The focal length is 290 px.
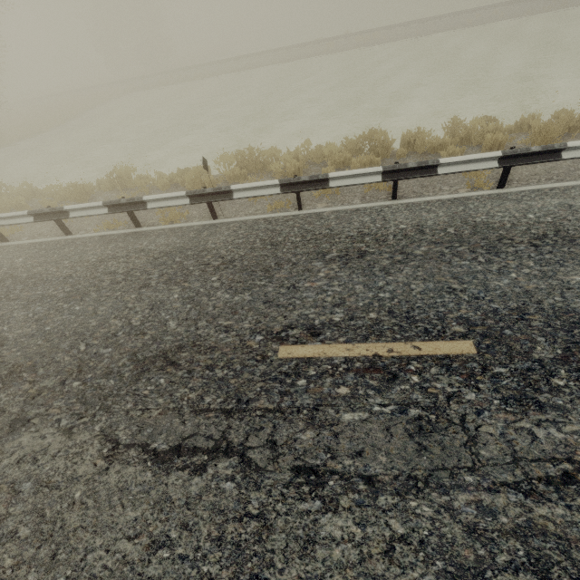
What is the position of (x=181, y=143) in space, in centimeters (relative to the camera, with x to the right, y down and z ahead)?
(-547, -739, 1465)

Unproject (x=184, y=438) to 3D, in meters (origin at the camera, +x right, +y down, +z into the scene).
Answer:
(-1.11, 1.55, 3.04)

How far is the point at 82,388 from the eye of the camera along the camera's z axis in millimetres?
3699

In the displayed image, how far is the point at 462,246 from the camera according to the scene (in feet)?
14.7

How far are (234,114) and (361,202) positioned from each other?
48.8ft

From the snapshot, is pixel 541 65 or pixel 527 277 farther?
pixel 541 65

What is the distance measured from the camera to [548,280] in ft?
12.2

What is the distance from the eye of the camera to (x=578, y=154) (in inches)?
196

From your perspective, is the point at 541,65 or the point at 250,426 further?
the point at 541,65

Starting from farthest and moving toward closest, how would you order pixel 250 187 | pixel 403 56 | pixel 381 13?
pixel 381 13
pixel 403 56
pixel 250 187

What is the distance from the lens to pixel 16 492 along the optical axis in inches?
115

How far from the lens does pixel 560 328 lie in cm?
322

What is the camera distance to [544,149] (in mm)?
4938

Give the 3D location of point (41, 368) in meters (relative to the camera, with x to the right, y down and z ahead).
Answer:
(-3.48, 1.10, 4.05)

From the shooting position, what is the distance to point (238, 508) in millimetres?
2529

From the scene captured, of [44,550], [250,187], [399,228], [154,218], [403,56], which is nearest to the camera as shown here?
[44,550]

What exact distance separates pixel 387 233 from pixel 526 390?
10.0ft

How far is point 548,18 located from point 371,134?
3115cm

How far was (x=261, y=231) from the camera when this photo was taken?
587 cm

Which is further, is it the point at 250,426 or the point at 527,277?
the point at 527,277

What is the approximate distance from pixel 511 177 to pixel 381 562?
7223mm
